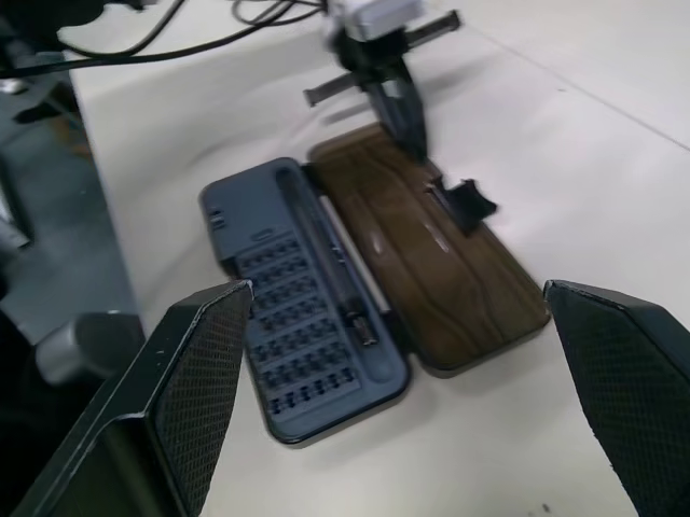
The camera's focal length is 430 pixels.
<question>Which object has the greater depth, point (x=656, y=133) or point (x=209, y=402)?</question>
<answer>Point (x=656, y=133).</answer>
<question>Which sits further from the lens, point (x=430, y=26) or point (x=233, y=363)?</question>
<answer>Point (x=430, y=26).</answer>
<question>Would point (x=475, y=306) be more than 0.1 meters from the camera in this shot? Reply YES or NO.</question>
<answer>YES.</answer>
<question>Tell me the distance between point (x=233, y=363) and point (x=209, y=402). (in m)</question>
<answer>About 0.014 meters.</answer>
